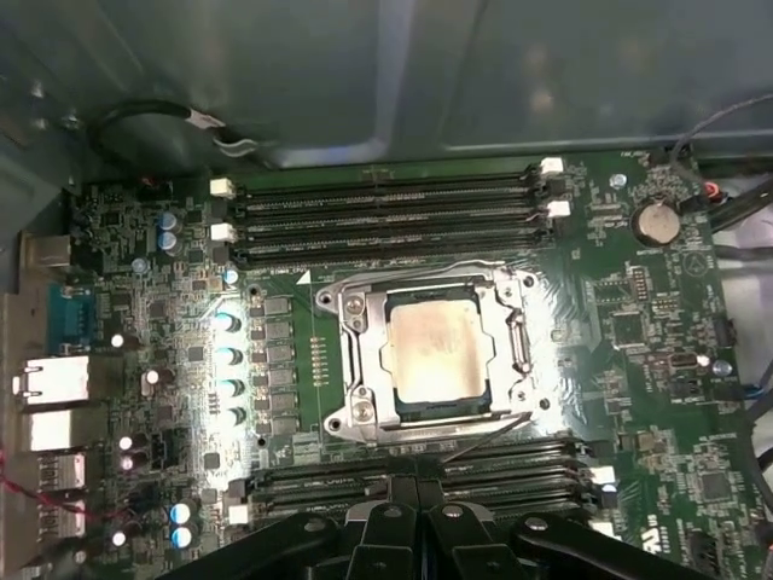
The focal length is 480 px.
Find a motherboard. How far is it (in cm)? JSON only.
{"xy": [272, 341], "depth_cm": 21.3}
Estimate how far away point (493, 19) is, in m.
0.143
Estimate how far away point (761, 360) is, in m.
0.240
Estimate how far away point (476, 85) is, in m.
0.177
